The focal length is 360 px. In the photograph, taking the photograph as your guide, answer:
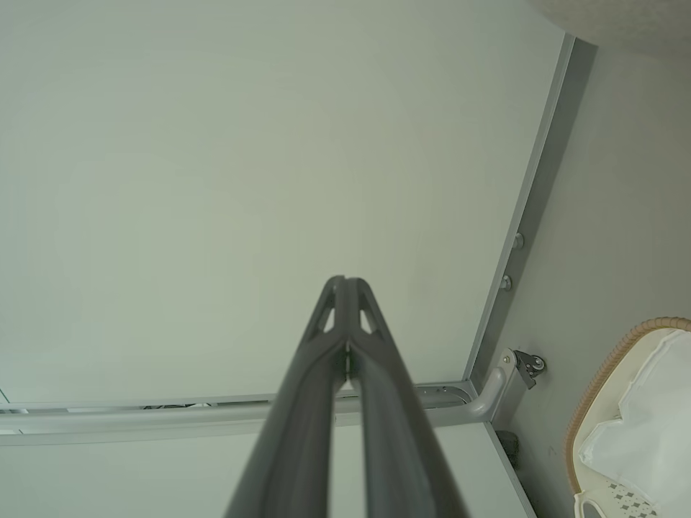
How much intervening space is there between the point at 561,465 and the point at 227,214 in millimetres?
816

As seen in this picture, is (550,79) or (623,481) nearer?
(623,481)

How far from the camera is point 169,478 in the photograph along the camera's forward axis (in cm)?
67.6

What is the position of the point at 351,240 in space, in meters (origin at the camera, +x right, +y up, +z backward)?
(0.012, 0.037, -0.707)

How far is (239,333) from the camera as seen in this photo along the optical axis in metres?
0.781

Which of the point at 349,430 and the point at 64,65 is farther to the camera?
the point at 349,430

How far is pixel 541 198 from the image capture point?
2.441 feet

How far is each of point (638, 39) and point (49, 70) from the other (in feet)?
2.290

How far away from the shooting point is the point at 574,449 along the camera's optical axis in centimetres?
46.7

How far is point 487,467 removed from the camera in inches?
29.16

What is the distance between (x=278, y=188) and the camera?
2.081ft

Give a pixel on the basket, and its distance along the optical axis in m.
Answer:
(612, 362), 0.407 m

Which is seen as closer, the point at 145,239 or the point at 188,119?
the point at 188,119

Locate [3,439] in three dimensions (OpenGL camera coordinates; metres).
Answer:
(-0.729, -0.387, -0.697)

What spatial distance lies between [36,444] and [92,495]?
7.81 inches

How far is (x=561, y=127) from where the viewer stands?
671 mm

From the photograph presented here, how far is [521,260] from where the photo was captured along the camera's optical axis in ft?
2.696

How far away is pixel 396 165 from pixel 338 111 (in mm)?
141
